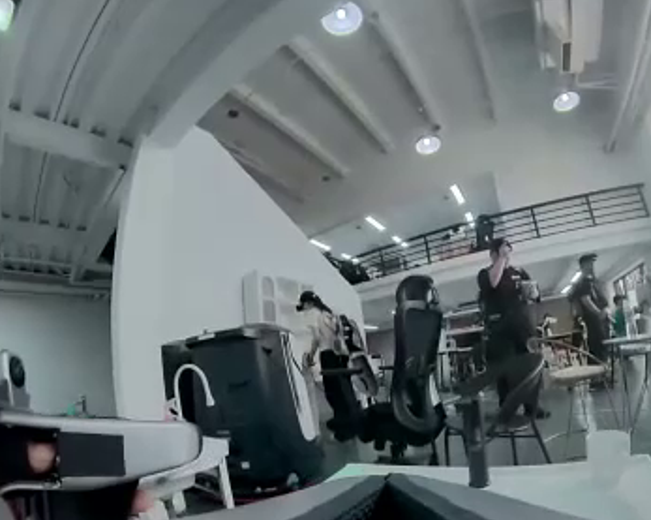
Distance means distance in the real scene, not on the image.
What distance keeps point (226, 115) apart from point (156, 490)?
21.508 feet

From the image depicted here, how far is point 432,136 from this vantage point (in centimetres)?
554.0

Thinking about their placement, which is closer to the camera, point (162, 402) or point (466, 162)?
point (162, 402)

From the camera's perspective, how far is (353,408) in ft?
3.959

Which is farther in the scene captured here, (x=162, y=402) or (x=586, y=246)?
(x=586, y=246)

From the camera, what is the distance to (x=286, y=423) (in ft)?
4.994

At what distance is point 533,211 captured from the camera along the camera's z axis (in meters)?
5.197

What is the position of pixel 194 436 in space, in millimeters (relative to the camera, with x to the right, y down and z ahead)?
(-74, 88, 129)

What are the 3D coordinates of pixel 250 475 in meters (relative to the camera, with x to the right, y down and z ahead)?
(-0.477, 1.149, 1.291)

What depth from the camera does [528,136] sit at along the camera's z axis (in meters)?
5.271

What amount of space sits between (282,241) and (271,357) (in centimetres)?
259.8

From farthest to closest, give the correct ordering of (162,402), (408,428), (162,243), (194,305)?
(194,305), (162,243), (162,402), (408,428)

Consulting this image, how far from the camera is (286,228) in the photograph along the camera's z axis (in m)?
4.278

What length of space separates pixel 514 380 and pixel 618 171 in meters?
6.304

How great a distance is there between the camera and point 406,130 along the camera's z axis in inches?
268.51

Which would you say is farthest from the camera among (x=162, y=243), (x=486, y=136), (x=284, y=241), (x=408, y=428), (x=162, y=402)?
(x=486, y=136)

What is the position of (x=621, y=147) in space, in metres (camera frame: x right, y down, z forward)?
(5.799, -2.840, 3.997)

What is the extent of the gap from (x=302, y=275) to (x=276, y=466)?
3016 millimetres

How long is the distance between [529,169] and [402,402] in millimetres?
6341

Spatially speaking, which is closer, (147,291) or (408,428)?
(408,428)

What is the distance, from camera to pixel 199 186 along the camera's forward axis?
126.03 inches

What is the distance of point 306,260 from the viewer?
4390 mm

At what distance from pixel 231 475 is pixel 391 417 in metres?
1.009
